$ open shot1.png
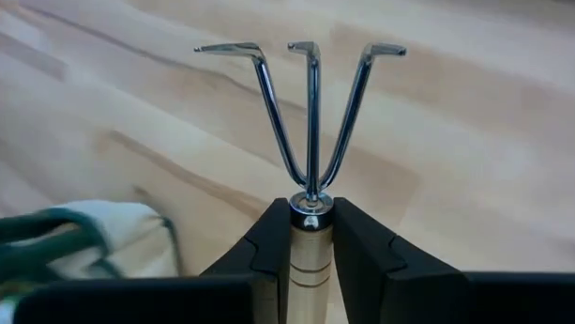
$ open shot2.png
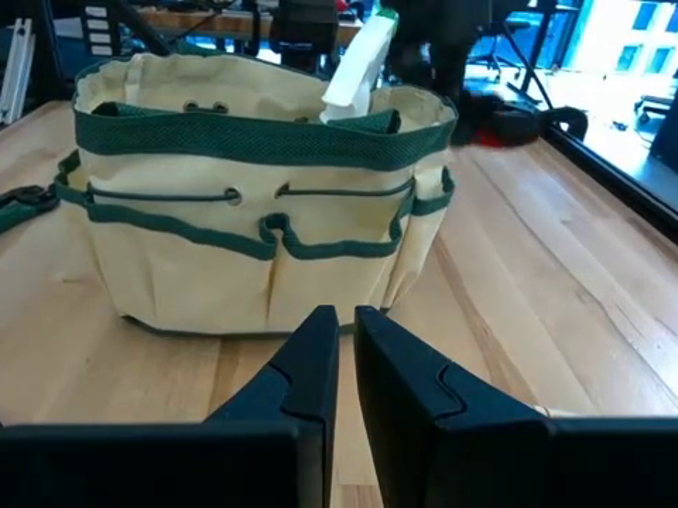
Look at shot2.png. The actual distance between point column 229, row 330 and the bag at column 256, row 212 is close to 87 mm.
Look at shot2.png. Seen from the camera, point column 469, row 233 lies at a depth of 426 mm.
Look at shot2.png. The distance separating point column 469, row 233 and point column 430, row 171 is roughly 210 mm.
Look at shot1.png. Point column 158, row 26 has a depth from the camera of 302 mm.
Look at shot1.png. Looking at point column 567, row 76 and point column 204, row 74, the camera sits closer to point column 567, row 76.
